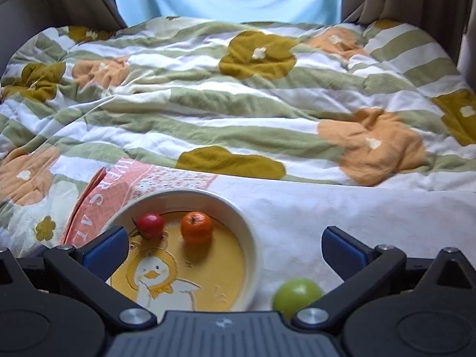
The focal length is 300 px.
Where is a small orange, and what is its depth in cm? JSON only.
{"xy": [196, 227], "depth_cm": 33.9}
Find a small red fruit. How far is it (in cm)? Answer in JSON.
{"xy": [150, 222], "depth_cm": 35.2}
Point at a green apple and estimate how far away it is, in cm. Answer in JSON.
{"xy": [296, 295], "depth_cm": 25.5}
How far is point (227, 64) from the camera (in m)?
0.95
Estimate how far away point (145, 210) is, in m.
0.37
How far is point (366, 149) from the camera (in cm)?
65.3
